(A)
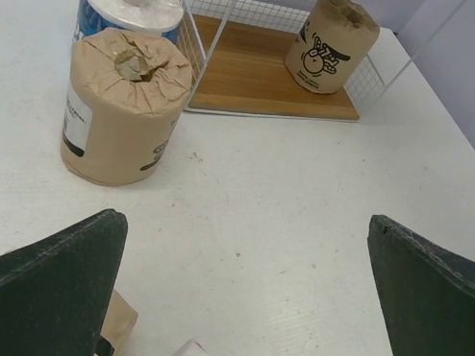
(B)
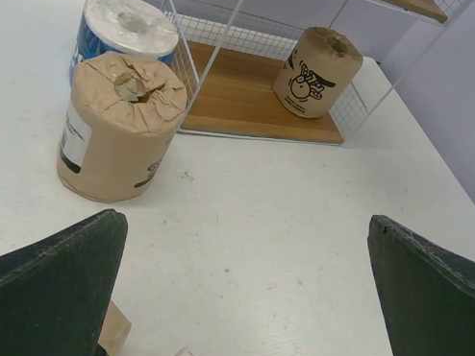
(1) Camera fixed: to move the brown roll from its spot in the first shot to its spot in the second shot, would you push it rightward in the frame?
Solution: Yes.
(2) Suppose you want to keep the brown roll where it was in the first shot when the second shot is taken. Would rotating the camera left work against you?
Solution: Yes.
